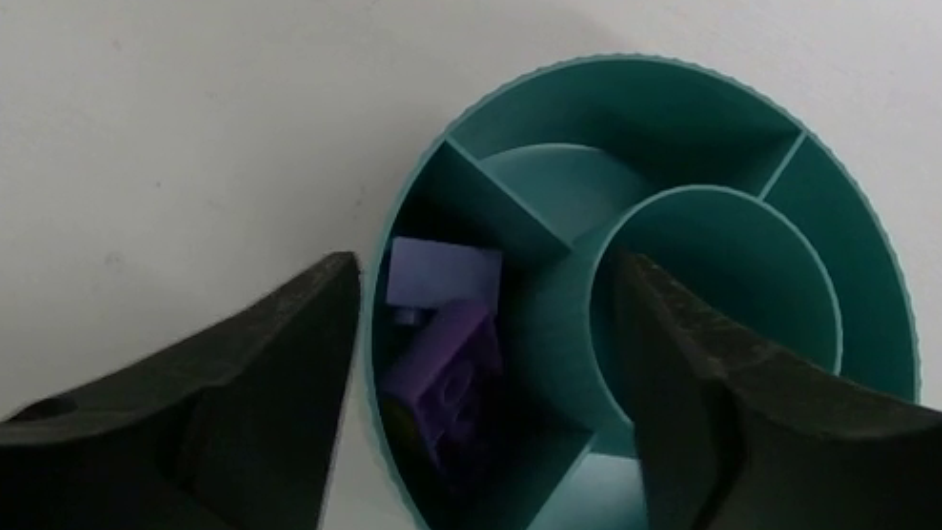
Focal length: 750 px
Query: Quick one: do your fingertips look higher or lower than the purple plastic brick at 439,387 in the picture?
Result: In the picture, the fingertips appear higher than the purple plastic brick at 439,387.
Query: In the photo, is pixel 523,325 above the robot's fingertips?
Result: No.
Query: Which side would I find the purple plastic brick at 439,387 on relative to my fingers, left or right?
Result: For the purple plastic brick at 439,387, it's left.
